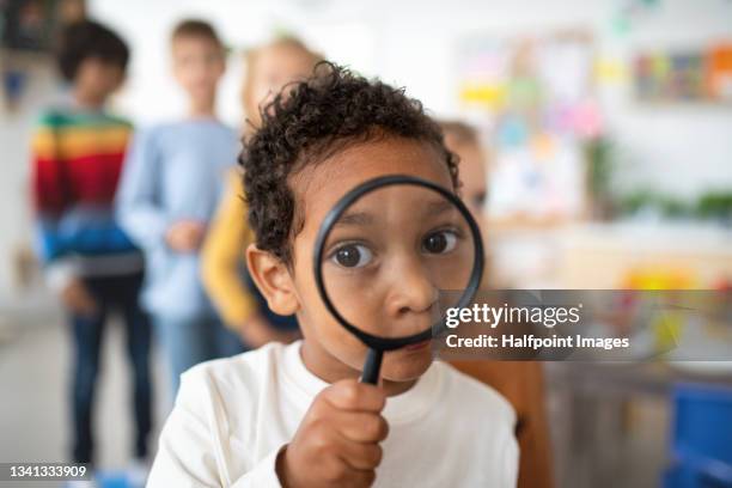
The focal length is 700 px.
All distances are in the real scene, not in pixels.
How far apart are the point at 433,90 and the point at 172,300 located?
3975 mm

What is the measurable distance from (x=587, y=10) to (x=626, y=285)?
2.42 m

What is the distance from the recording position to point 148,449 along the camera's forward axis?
2662 millimetres

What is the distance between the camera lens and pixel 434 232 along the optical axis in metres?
0.54

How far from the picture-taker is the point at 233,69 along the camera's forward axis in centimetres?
576

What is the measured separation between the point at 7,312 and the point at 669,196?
15.3 feet

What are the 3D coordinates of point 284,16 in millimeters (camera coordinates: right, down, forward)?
(-676, -1879, 5746)

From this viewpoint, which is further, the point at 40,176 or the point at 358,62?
the point at 358,62

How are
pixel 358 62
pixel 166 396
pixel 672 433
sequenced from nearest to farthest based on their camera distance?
pixel 672 433, pixel 166 396, pixel 358 62

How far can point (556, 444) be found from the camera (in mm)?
2760

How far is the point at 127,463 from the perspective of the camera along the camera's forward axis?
2623 millimetres

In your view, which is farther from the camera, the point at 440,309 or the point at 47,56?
the point at 47,56

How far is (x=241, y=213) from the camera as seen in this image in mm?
1543

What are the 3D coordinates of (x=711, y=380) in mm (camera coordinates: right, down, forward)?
(1031, 409, 2082)

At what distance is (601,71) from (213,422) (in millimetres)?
4910

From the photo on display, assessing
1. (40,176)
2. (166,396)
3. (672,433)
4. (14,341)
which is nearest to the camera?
(672,433)

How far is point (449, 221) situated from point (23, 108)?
16.2 ft

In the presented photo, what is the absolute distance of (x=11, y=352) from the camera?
4.25 meters

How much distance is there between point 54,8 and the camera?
175 inches

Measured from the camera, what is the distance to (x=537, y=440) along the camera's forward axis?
982 mm

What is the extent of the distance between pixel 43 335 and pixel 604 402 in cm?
354

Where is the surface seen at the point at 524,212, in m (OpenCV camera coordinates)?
(1.19, -0.24, 5.22)

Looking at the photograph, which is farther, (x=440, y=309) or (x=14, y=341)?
(x=14, y=341)
